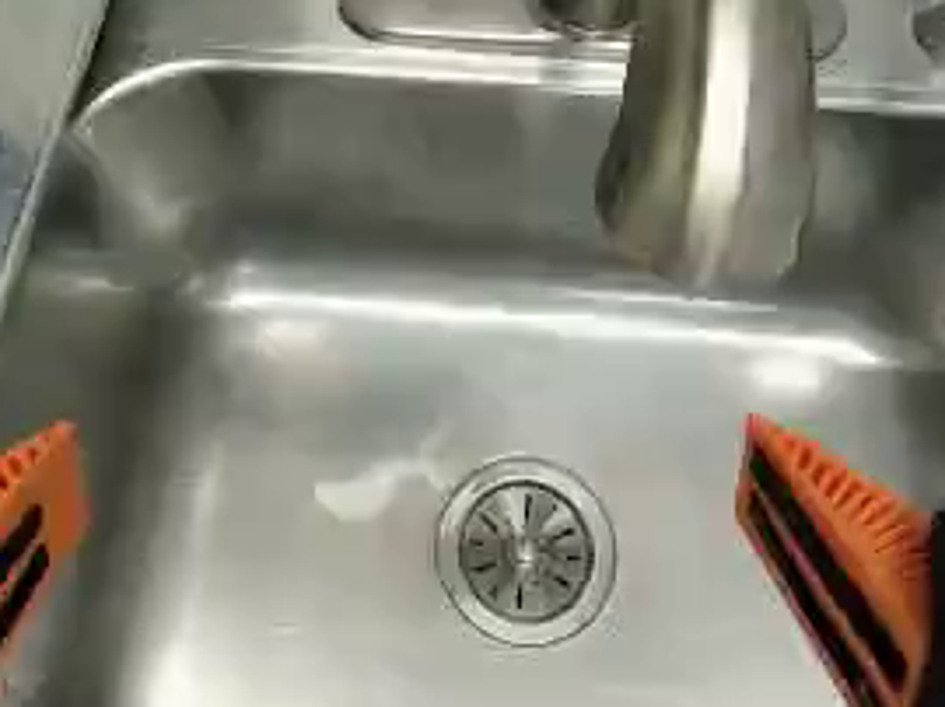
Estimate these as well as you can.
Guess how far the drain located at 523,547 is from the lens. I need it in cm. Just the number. 54.0
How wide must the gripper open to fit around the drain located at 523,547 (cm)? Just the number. 11.3
